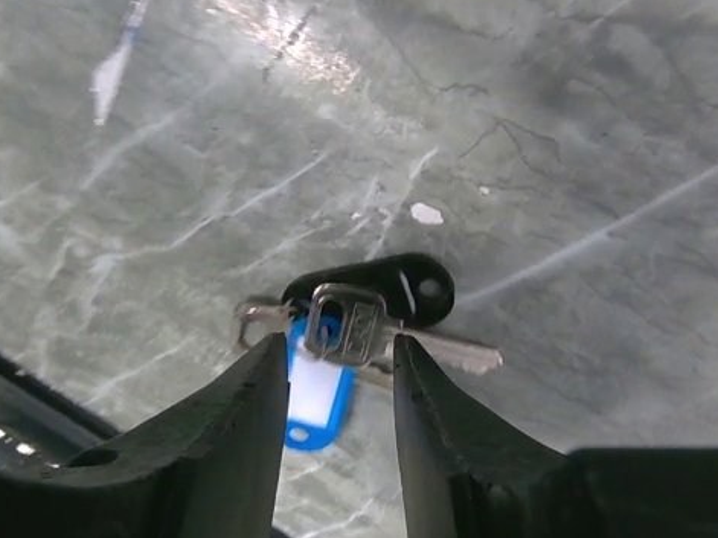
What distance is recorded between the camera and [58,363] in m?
0.205

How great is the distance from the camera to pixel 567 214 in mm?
140

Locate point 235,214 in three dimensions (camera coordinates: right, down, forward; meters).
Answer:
(-0.033, -0.015, 0.162)

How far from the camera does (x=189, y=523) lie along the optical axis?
0.070m

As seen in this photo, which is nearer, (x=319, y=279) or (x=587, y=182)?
(x=587, y=182)

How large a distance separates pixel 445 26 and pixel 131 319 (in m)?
0.127

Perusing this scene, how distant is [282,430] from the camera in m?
0.142

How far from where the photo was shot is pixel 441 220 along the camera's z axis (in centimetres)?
14.9

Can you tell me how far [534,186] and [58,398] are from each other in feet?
0.601

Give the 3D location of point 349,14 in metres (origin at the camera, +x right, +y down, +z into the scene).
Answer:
(-0.002, -0.056, 0.132)

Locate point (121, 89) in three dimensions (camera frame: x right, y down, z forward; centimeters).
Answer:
(-6.1, -4.6, 15.3)

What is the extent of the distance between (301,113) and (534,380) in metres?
0.093

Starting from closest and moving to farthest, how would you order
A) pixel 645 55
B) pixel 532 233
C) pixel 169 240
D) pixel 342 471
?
pixel 645 55 < pixel 532 233 < pixel 169 240 < pixel 342 471

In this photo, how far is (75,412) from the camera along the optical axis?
8.63 inches

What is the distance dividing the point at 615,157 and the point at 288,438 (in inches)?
4.78

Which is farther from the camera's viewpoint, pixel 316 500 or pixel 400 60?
pixel 316 500

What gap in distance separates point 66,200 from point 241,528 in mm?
118

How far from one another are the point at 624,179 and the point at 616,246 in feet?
0.054

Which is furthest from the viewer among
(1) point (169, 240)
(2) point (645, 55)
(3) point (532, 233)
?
(1) point (169, 240)

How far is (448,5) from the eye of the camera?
126 millimetres

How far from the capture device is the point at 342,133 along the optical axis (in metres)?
0.145

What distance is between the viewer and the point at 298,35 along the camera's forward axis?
13.7 cm

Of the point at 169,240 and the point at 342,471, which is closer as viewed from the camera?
the point at 169,240
